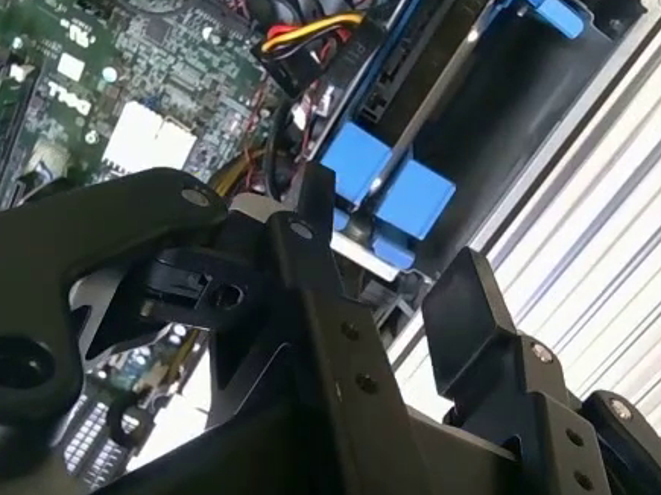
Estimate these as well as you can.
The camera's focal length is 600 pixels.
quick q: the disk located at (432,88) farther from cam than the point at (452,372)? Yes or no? Yes.
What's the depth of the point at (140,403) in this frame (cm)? 42.3 centimetres.
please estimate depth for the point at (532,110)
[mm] 250 millimetres.
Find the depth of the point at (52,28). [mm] 355 millimetres.
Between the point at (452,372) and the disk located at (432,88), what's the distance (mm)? 125 millimetres.
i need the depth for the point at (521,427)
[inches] 3.7 inches.
